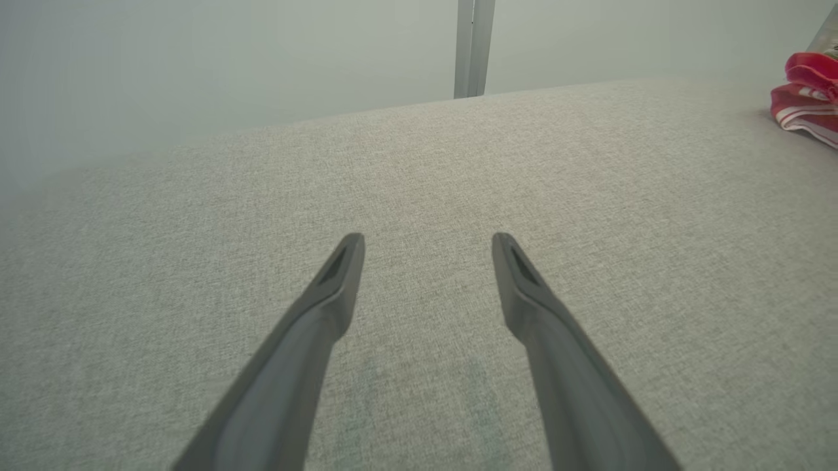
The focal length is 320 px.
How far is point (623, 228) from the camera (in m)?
0.198
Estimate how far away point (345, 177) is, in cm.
24.2
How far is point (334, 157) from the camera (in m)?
0.266
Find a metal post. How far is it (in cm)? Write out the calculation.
Pixel: (473, 45)
Edges: (456, 48), (489, 50)
Apparent size = √((489 - 456)² + (50 - 48)²) = 33 px
Real size ≈ 6.9 cm
Distance from the camera = focal length · real size / apparent size = 320 · 6.9 / 33 = 66.9 cm
